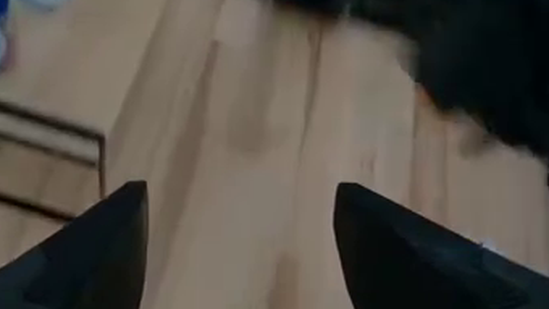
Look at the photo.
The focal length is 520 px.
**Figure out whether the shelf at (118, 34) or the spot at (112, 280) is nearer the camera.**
the spot at (112, 280)

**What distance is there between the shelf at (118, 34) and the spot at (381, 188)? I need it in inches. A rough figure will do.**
around 14 inches

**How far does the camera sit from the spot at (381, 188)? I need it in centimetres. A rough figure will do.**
around 64 centimetres

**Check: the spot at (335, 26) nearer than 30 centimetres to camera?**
no

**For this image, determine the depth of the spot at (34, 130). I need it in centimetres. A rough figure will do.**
around 39 centimetres

